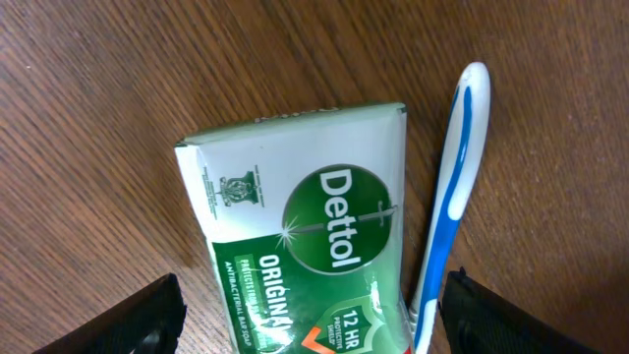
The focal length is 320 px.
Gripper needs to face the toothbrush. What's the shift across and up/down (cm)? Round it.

The alignment correction needed for the toothbrush in the tool frame is 5 cm to the right and 4 cm up.

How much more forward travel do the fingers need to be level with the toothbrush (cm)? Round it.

Along the tool axis, the toothbrush sits beyond the tool tip by 2 cm.

